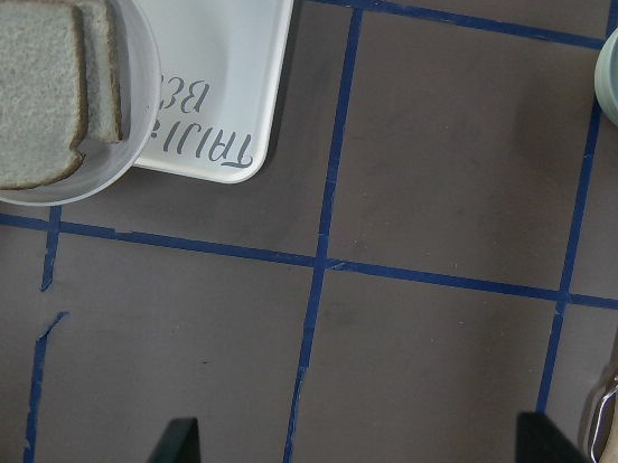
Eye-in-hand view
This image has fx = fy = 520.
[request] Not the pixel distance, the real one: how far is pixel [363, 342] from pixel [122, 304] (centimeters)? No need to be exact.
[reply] 23 cm.
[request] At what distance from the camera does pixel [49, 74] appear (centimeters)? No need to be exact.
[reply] 37 cm.
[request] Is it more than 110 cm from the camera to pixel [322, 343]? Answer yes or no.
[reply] No.
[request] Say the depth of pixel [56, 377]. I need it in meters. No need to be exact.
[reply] 0.48 m.
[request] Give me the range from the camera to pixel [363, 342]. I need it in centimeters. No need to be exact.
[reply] 49 cm.
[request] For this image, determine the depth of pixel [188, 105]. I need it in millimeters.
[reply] 471 mm.
